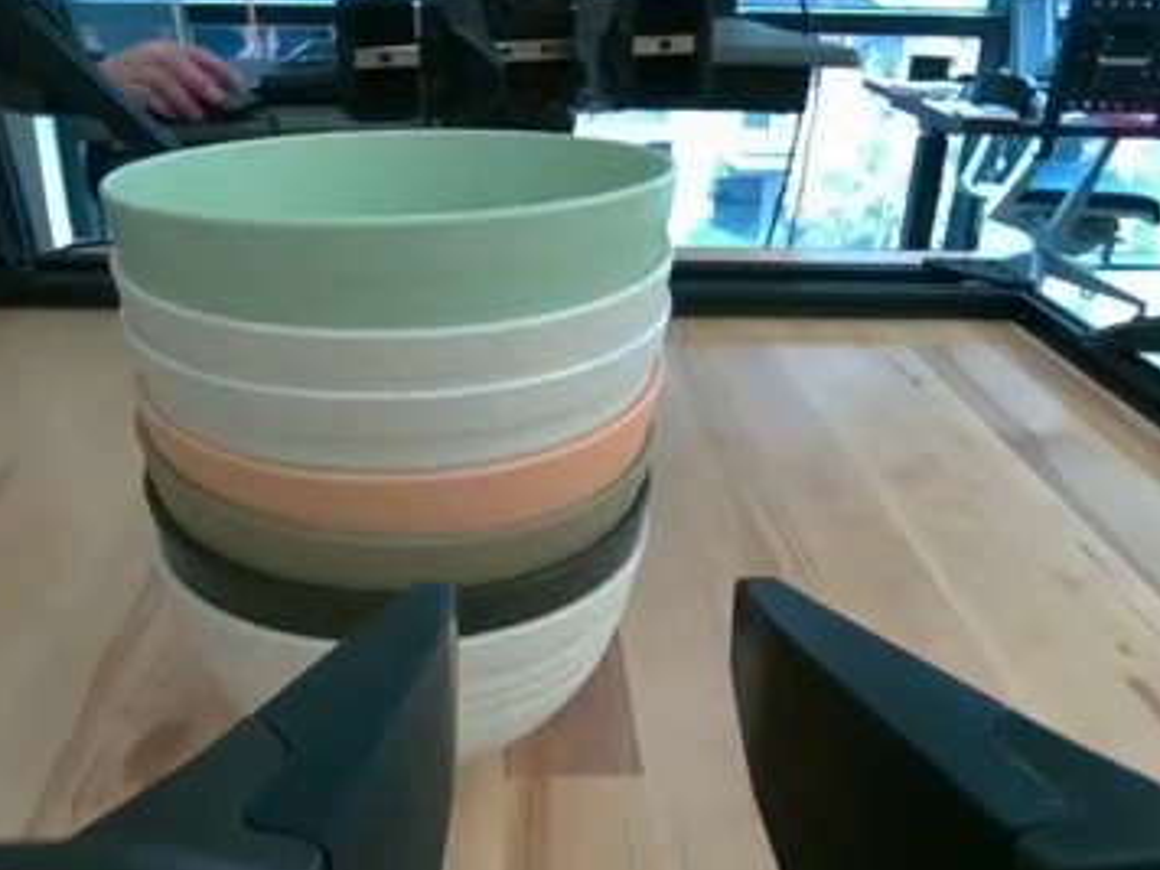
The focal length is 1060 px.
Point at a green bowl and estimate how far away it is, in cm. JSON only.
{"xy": [369, 229], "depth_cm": 21.5}
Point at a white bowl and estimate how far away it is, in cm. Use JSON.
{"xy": [317, 360], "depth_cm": 22.8}
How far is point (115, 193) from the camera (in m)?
0.254
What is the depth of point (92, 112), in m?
0.690
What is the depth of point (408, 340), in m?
0.226
